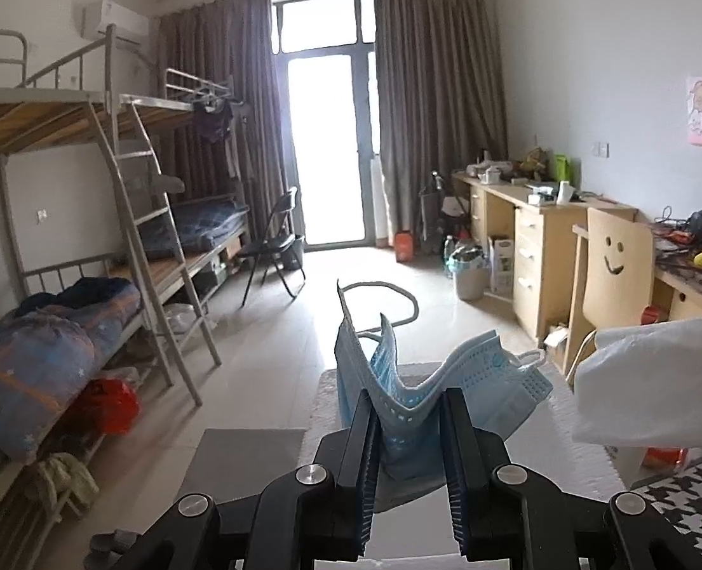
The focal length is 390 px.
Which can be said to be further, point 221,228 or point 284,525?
point 221,228

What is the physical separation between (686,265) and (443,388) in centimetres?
112.9

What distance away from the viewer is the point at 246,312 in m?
2.712

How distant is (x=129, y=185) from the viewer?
1.682 meters

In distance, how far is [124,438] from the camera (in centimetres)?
148.6

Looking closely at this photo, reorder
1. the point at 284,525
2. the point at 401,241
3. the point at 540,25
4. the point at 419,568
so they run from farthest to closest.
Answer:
the point at 401,241 → the point at 540,25 → the point at 419,568 → the point at 284,525

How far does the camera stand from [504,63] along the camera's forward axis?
2998 mm

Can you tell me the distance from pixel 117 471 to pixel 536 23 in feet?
12.216

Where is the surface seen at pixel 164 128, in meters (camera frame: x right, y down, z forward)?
(-1.571, -1.275, 2.786)

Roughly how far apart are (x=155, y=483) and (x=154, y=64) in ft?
12.232

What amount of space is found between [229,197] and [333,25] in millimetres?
1938

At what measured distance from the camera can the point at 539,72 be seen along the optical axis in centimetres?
237.2

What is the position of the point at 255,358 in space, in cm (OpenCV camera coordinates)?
(-54.1, 40.1, 211.6)

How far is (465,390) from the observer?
0.410 feet

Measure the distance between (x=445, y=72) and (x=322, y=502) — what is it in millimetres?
3797

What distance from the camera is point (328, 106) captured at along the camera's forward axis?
3.489 metres

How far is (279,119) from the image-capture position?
3390 millimetres

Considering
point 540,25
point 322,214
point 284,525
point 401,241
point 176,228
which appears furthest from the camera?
point 322,214

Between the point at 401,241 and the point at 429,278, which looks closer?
the point at 429,278

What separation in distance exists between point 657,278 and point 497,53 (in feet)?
10.409

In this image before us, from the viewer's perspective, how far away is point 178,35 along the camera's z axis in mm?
3073

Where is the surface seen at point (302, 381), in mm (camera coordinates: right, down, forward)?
(-246, 468, 1866)

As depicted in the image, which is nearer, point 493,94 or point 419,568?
point 419,568
